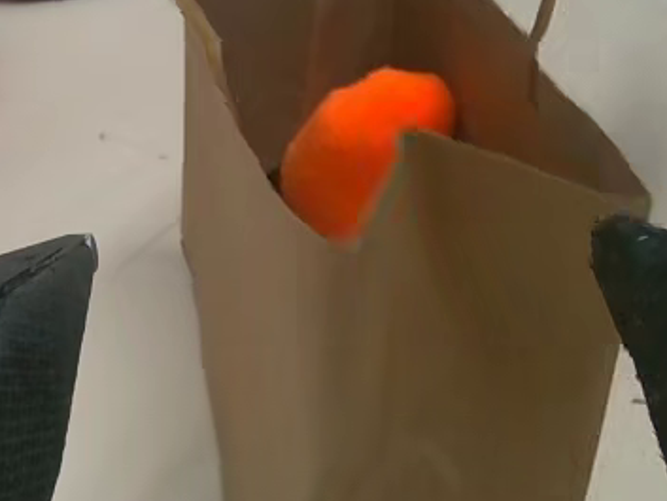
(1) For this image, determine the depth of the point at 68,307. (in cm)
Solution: Roughly 9.0 centimetres from the viewpoint.
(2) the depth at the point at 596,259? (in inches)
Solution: The point at 596,259 sits about 4.1 inches away.
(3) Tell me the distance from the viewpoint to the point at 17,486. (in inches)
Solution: Approximately 2.9 inches.
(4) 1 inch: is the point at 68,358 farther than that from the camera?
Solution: yes
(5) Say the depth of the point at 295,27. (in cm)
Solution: The depth is 32.6 centimetres.
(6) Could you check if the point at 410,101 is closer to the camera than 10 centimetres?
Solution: no
